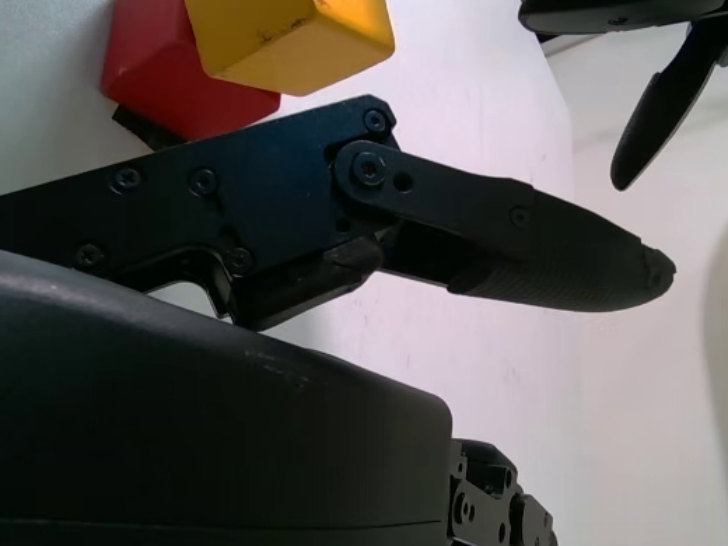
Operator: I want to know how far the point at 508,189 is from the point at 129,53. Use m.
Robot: 0.160
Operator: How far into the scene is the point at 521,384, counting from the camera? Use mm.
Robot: 454
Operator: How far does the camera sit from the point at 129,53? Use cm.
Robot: 19.7
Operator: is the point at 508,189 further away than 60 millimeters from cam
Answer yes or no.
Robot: yes
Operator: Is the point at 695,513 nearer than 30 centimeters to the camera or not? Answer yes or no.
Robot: no
